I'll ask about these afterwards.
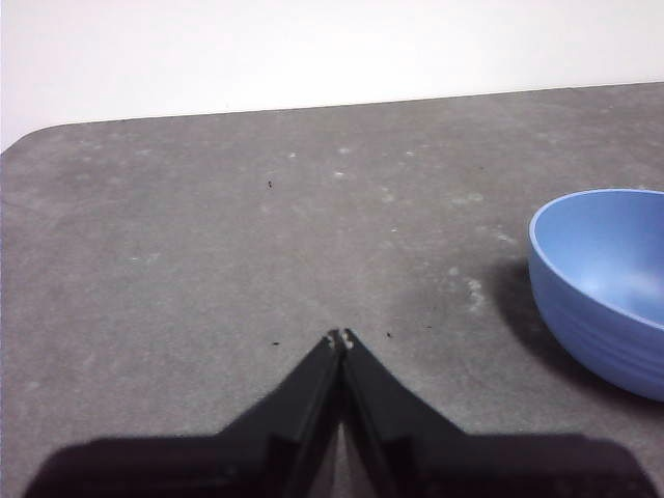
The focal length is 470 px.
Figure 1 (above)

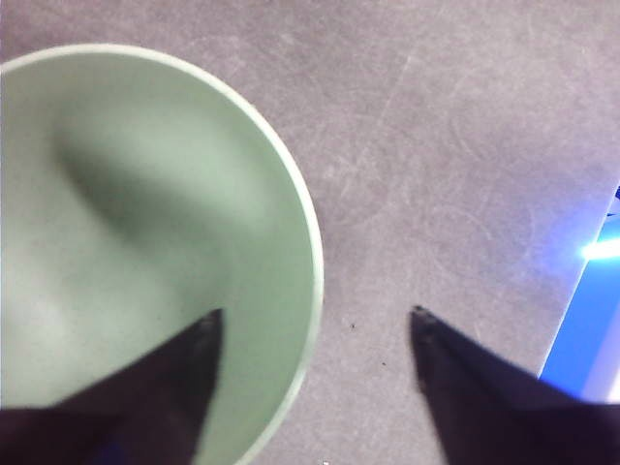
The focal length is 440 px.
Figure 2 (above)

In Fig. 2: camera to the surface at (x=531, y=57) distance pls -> 10.7 inches
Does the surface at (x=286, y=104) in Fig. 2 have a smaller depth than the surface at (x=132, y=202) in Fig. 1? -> Yes
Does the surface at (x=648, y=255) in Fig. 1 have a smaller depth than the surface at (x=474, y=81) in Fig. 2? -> No
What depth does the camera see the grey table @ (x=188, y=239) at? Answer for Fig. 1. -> 16.7 inches
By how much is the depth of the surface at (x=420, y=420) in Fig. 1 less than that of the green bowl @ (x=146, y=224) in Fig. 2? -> 6.1 inches
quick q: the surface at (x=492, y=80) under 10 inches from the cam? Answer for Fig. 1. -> No
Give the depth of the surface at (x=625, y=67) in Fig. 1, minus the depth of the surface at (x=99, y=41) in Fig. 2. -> 21.7 inches
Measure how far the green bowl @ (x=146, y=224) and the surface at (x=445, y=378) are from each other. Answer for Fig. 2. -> 7.2 inches
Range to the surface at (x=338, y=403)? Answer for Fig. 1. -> 4.6 inches
